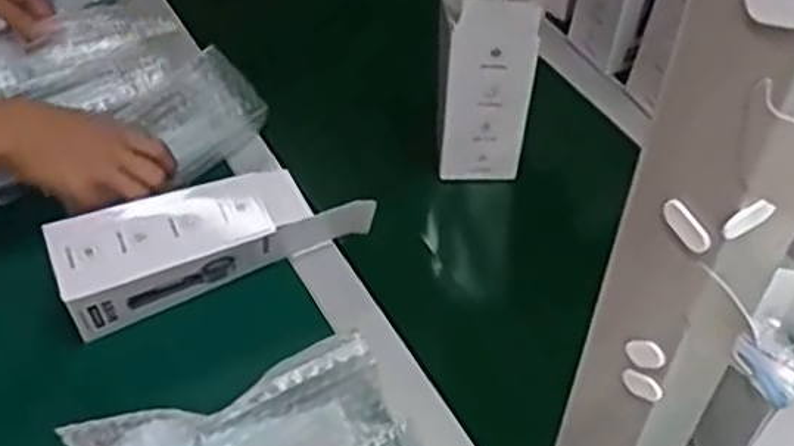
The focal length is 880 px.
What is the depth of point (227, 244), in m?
0.670
